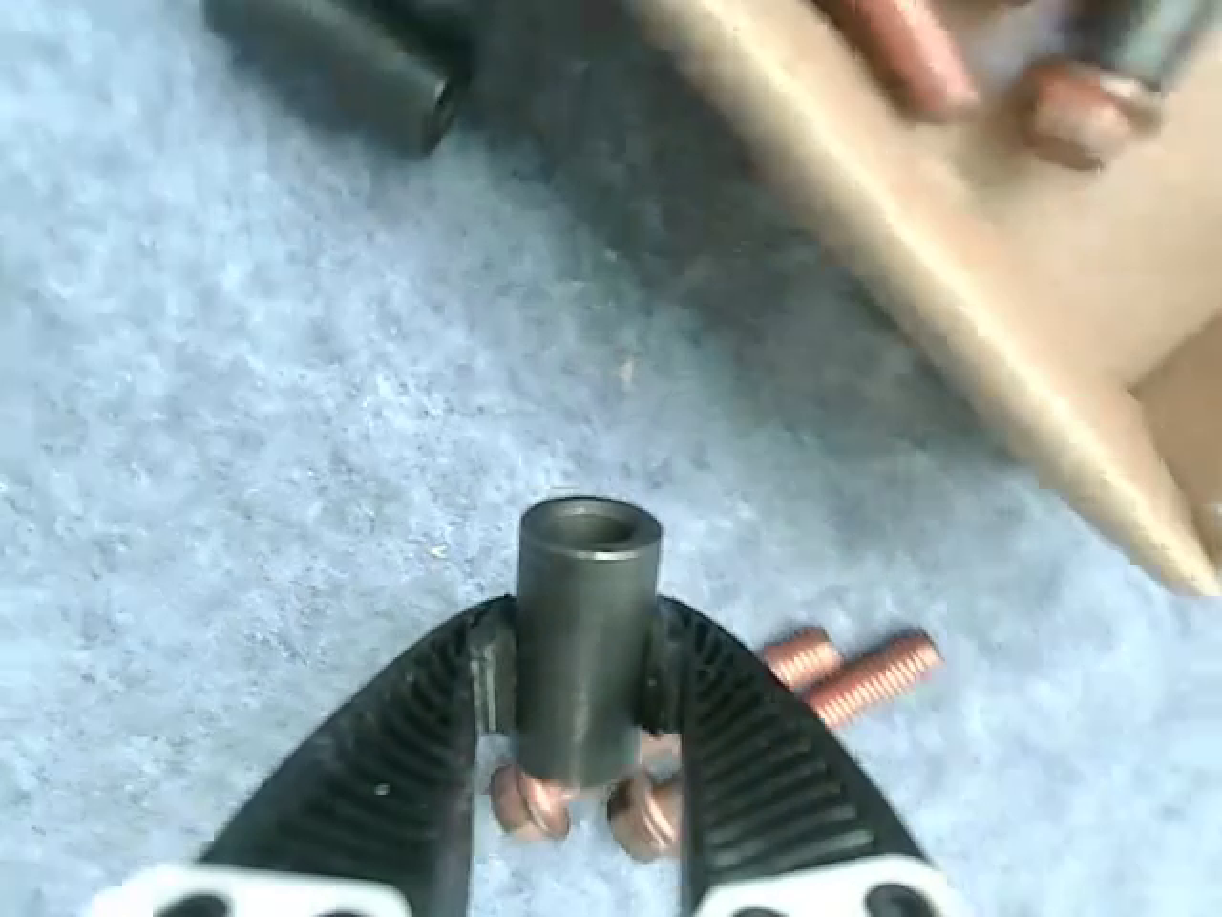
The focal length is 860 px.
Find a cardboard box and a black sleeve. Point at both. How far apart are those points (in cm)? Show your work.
Cardboard box: at (919, 287), depth ≈ 9.3 cm
Black sleeve: at (585, 650), depth ≈ 10.9 cm
Offset across the image ≈ 5.6 cm
Depth offset = 10.9 - 9.3 = 1.6 cm
Total distance = √(offset across the image² + depth offset²) = √(5.6² + 1.6²) = 5.8 cm
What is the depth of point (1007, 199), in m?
0.134
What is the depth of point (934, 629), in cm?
16.6
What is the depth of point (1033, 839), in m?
0.183
